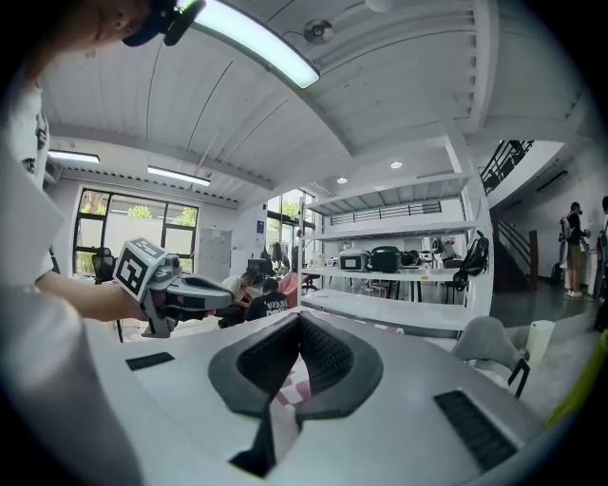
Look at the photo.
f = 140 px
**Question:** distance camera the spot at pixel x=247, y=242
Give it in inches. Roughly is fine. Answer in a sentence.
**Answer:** The spot at pixel x=247, y=242 is at a depth of 181 inches.

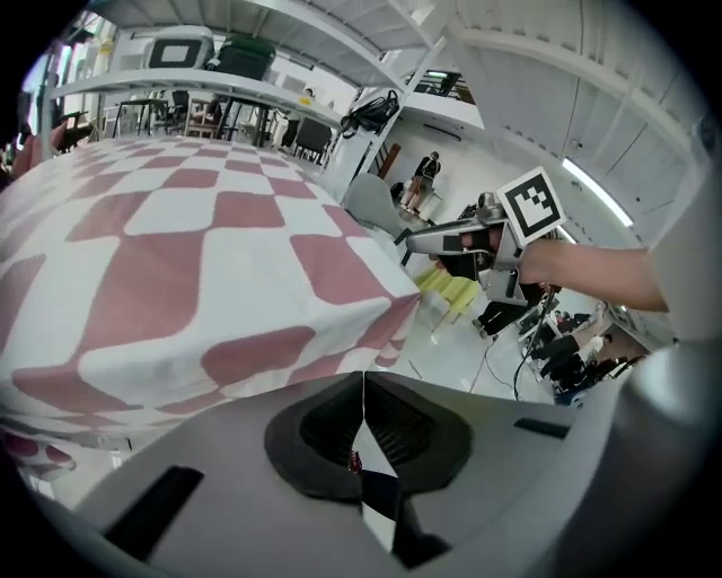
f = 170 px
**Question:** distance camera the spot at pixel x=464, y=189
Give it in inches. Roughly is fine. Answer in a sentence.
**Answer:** The spot at pixel x=464, y=189 is at a depth of 137 inches.

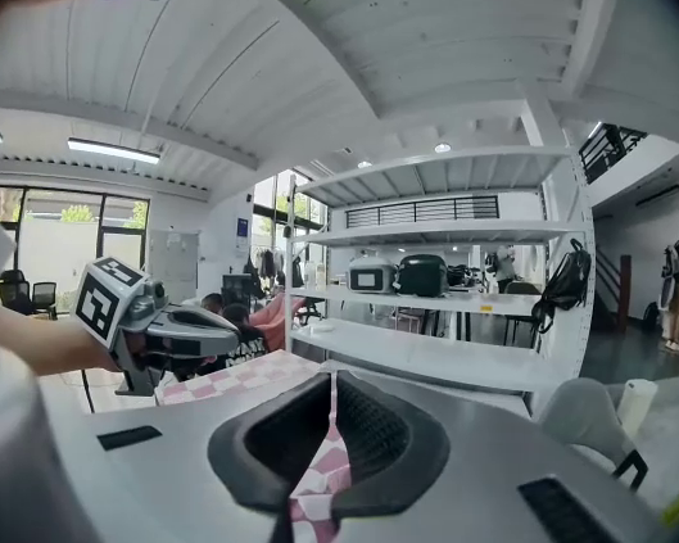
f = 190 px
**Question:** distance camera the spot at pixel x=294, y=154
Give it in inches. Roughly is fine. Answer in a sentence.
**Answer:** The spot at pixel x=294, y=154 is at a depth of 92 inches.

